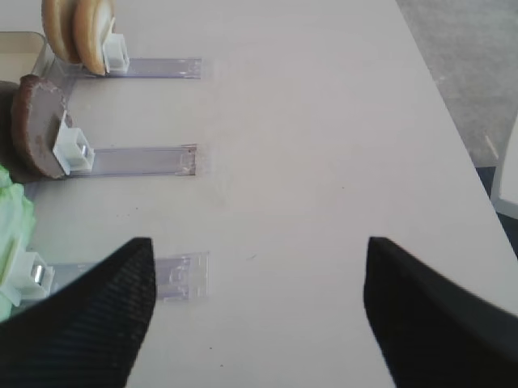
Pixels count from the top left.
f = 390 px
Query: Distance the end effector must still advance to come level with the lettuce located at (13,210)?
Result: 5.0 inches.
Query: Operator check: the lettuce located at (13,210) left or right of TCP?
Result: Left.
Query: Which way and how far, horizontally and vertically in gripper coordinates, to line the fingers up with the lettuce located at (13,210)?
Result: 6.2 inches to the left; 1.7 inches down.
